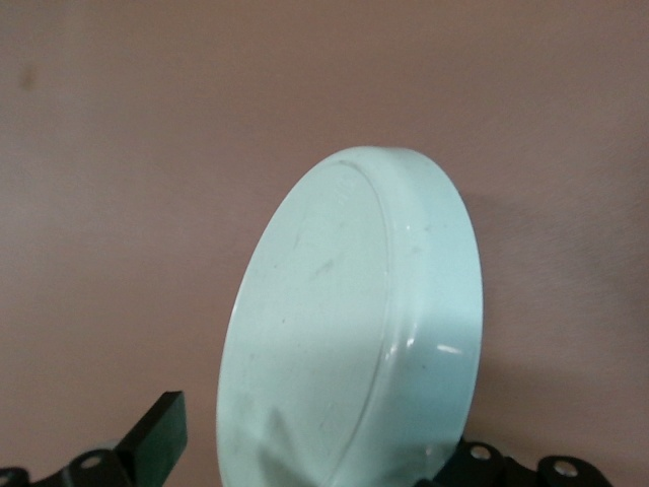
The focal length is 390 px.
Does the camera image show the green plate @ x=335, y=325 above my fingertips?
Yes.

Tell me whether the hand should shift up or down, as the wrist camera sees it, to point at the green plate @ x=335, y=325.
Up from the camera's view.

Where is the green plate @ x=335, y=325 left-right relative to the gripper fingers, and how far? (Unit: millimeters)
From here, 13 mm right.

